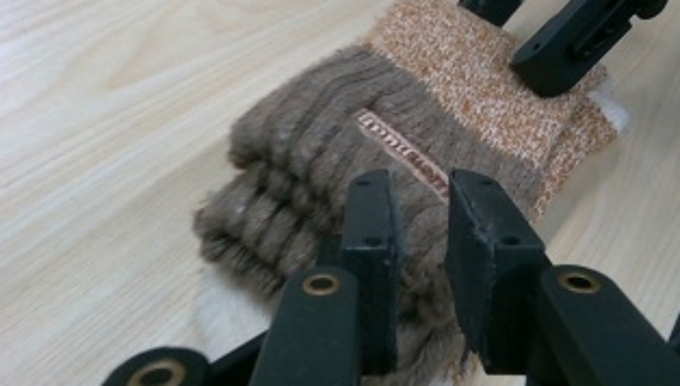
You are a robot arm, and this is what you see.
### Kindly provide the distance between pixel (x=265, y=5) and the brown ribbed cuff at pixel (x=304, y=133).
Around 151 mm

### Tell me the distance from the viewpoint to pixel (x=347, y=159).
Around 127 mm

### how much farther is pixel (x=150, y=68) compared to the brown ribbed cuff at pixel (x=304, y=133)
Around 91 mm

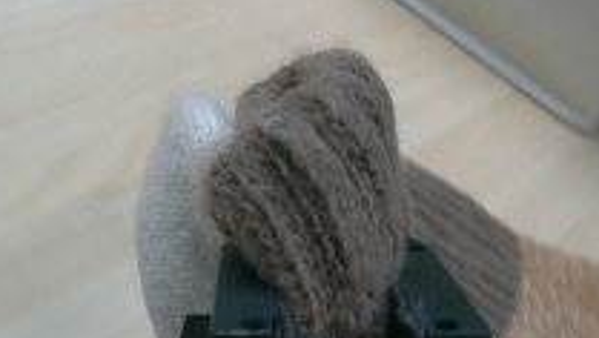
### Kindly provide the distance between the brown cuff at pixel (x=316, y=224) and pixel (x=308, y=276).
Around 8 mm

### Tell me the distance from the viewpoint to the brown cuff at pixel (x=316, y=224).
Around 91 mm

### how much farther is pixel (x=388, y=35) compared to pixel (x=376, y=204)
Around 297 mm

